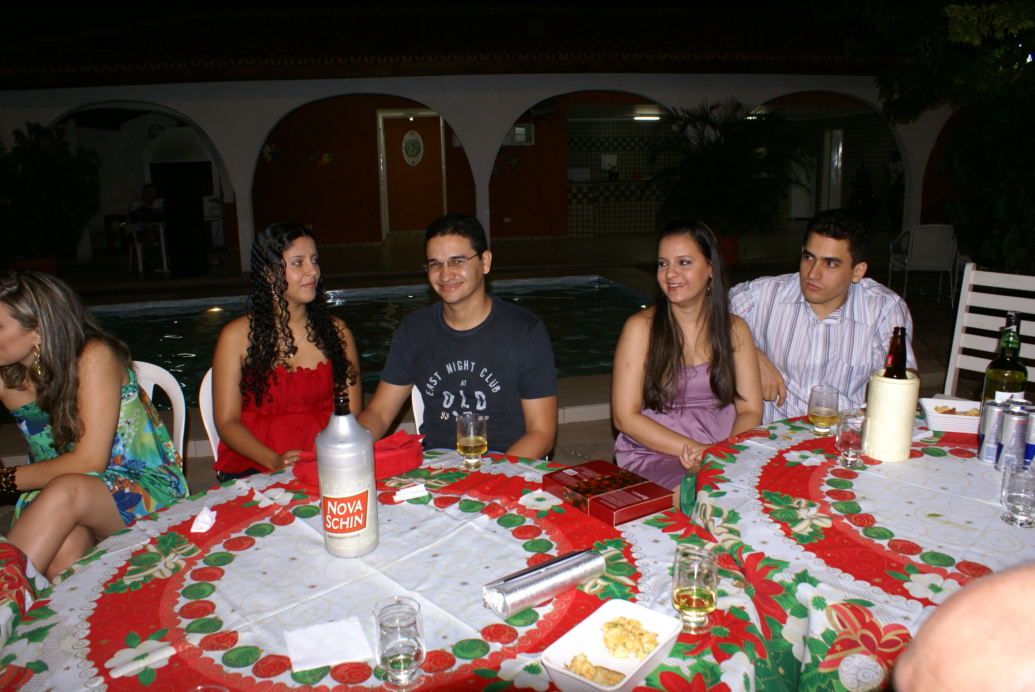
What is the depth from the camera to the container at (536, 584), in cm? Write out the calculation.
Opposite edges: (486, 606), (599, 554)
True size across the view ~ 19.7 cm
Size in pixels = sqrt((599 - 486)**2 + (606 - 554)**2) = 124 px
Focal length ~ 780 px
Depth = focal length * true size / size in pixels = 780 * 19.7 / 124 = 123.9 cm
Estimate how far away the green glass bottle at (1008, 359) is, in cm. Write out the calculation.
Opposite edges: (1012, 310), (1003, 392)
True size across the view ~ 20.1 cm
Size in pixels = sqrt((1012 - 1003)**2 + (392 - 310)**2) = 82 px
Depth = focal length * true size / size in pixels = 780 * 20.1 / 82 = 191.2 cm
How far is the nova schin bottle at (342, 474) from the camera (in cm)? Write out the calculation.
Opposite edges: (340, 393), (352, 557)
True size across the view ~ 29.0 cm
Size in pixels = sqrt((352 - 340)**2 + (557 - 393)**2) = 164 px
Depth = focal length * true size / size in pixels = 780 * 29.0 / 164 = 137.9 cm
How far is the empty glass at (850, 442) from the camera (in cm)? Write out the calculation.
Opposite edges: (852, 409), (847, 467)
True size across the view ~ 12.9 cm
Size in pixels = sqrt((852 - 847)**2 + (467 - 409)**2) = 58 px
Depth = focal length * true size / size in pixels = 780 * 12.9 / 58 = 173.5 cm
